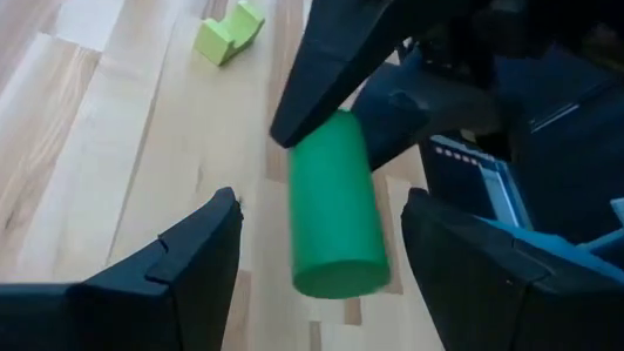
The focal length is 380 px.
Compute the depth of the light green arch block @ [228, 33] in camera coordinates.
The depth is 32.4 centimetres.
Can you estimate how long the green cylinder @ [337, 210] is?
Maybe 5.7 centimetres.
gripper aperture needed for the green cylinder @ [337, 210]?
Around 2.9 centimetres, I'd say.
